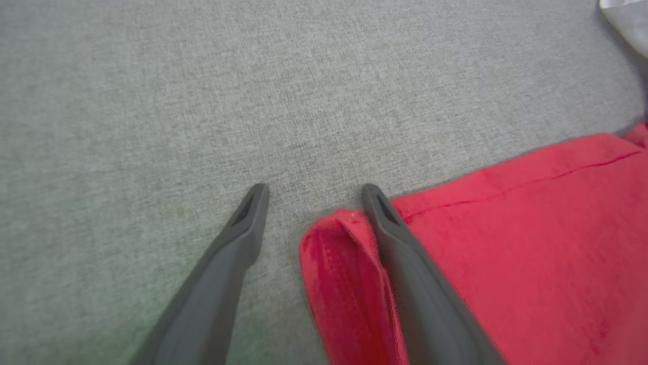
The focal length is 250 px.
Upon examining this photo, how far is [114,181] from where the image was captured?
0.089m

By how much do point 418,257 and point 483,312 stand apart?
0.047 meters

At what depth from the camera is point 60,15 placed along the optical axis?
0.109 meters

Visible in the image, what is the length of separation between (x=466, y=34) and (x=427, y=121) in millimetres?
66

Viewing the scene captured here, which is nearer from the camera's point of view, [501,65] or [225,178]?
[225,178]

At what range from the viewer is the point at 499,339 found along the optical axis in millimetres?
87

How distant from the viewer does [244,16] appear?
120mm

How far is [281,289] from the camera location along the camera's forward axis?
0.284ft

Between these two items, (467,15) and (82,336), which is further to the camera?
(467,15)

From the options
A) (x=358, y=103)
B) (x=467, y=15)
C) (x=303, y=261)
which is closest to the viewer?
(x=303, y=261)

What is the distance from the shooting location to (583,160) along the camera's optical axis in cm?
11.7

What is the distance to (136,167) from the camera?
0.091 m

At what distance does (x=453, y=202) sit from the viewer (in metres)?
0.103

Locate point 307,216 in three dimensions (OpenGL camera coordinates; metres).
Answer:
(-0.006, -0.015, -0.094)

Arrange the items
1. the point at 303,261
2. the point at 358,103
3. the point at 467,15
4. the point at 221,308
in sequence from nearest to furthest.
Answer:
the point at 221,308 < the point at 303,261 < the point at 358,103 < the point at 467,15

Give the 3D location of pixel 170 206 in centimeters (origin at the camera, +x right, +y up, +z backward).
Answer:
(-5.6, -1.1, -8.9)

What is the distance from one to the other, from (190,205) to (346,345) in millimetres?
73

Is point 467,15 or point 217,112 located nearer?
point 217,112

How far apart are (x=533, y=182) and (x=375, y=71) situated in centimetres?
8.9

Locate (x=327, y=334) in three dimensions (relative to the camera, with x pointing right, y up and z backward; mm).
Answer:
(1, -53, -82)

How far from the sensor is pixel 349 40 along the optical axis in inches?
4.81

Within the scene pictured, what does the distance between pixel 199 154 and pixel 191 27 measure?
67 mm

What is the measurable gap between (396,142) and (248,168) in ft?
0.207
